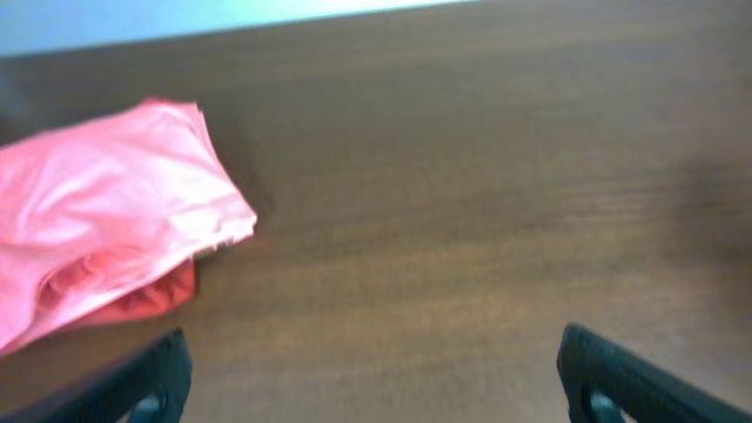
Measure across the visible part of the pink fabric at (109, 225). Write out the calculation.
True span ≈ 17.9 cm
Endpoints: (80, 125), (137, 318)
Span in the image = √((137 - 80)² + (318 - 125)²) = 201 px
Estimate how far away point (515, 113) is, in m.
0.440
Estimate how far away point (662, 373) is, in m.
0.068
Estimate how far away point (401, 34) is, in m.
0.548
